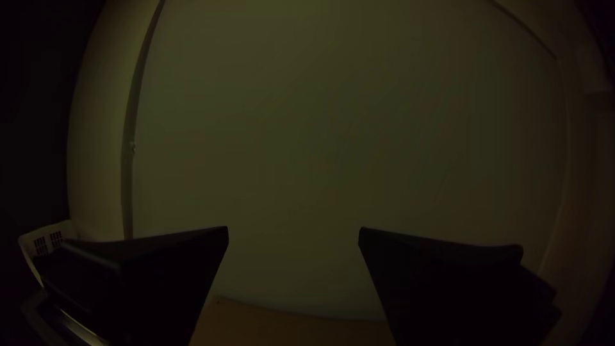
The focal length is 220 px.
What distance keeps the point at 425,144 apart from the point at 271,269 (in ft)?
1.719

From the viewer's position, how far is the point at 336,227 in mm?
535

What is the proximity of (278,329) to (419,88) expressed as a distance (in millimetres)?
733

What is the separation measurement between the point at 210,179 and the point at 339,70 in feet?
1.388

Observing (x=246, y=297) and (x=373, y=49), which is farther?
(x=246, y=297)

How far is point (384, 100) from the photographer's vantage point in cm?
48.7

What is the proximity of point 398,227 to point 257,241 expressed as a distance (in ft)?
1.217

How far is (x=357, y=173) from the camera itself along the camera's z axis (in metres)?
0.515

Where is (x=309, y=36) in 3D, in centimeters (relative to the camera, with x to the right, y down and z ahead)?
(4.1, -35.5, 48.3)

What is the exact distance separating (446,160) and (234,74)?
1.963 feet

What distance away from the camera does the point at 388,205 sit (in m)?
0.518

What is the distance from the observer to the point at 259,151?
528mm

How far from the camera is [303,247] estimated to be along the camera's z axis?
1.800 ft

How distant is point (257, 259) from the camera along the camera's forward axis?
0.564 meters

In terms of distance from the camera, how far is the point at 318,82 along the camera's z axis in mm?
496

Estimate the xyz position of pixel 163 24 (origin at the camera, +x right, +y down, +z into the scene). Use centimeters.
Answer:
(-42.3, -49.4, 49.9)

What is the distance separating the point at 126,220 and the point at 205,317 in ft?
1.409

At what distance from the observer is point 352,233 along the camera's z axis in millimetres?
534

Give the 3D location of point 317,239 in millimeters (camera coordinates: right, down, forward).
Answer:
(60, 163, 543)

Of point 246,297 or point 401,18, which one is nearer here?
point 401,18
